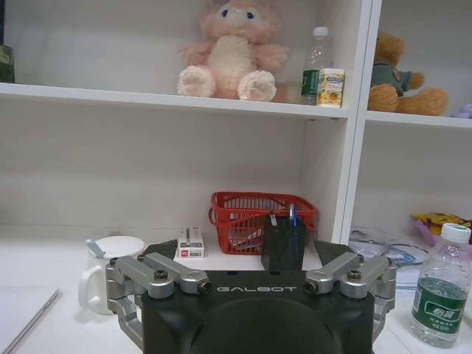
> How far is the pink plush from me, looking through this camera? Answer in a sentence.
The distance from the camera to the pink plush comes out to 62.1 cm.
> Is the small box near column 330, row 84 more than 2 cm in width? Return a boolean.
True
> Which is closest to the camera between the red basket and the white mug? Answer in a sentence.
Between the red basket and the white mug, the lens is nearest to the white mug.
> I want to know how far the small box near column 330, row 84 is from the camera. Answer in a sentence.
Relative to the camera, the small box near column 330, row 84 sits at a depth of 58.4 cm.
